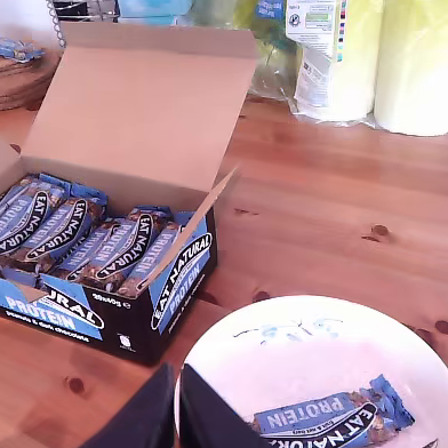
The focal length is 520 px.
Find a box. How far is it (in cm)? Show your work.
Pixel: (135, 120)
Endpoints: (36, 328), (95, 23)
Size in the image = √((95 - 36)² + (328 - 23)²) = 311 px
Actual size ≈ 32.9 cm
Depth = focal length × actual size / size in the image = 520 × 32.9 / 311 = 55.0 cm
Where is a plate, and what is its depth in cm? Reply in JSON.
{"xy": [282, 351], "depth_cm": 43.2}
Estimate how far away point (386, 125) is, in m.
0.655
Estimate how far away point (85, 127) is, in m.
0.546
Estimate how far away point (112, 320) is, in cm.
42.1
